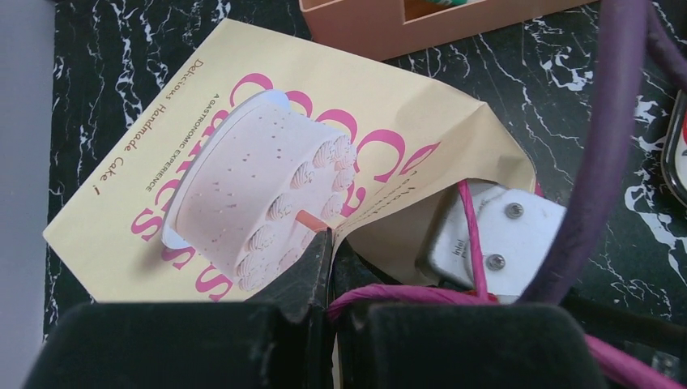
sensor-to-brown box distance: 31.3 centimeters
